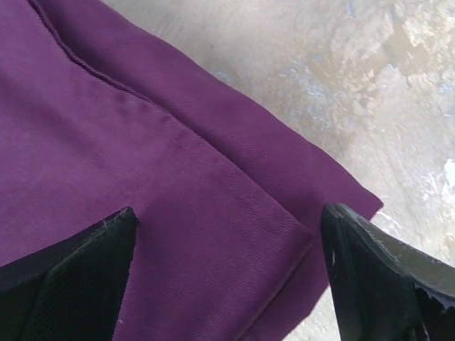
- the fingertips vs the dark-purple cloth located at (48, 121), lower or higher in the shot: lower
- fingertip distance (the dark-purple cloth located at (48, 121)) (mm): 86
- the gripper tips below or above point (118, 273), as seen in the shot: above
